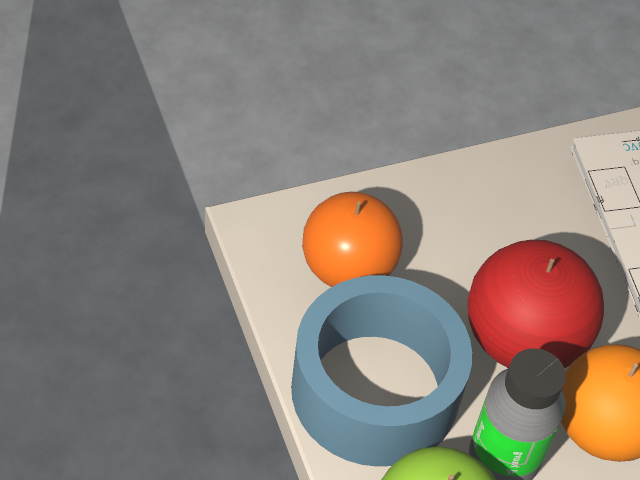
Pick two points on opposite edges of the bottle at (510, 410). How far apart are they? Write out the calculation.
Actual size ≈ 4.2 cm
Edge pixels: (484, 400), (557, 429)
Size in the image = √((557 − 484)² + (429 − 400)²) = 79 px
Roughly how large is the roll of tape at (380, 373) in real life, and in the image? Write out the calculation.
Actual size ≈ 11.1 cm
Edge pixels: (369, 465), (393, 277)
Size in the image = √((393 − 369)² + (465 − 277)²) = 190 px
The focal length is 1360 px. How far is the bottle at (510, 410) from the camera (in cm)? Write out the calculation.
Depth = focal length × actual size / size in the image = 1360 × 4.2 / 79 = 72.3 cm
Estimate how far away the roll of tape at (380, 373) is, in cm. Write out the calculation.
Depth = focal length × actual size / size in the image = 1360 × 11.1 / 190 = 79.5 cm
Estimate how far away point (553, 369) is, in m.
0.717
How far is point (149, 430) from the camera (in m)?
1.673
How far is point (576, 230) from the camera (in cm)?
89.3
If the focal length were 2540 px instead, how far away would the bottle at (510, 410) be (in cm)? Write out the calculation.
Depth = focal length × actual size / size in the image = 2540 × 4.2 / 79 = 135.0 cm
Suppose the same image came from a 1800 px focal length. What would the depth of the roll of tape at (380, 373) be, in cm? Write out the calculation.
Depth = focal length × actual size / size in the image = 1800 × 11.1 / 190 = 105.2 cm
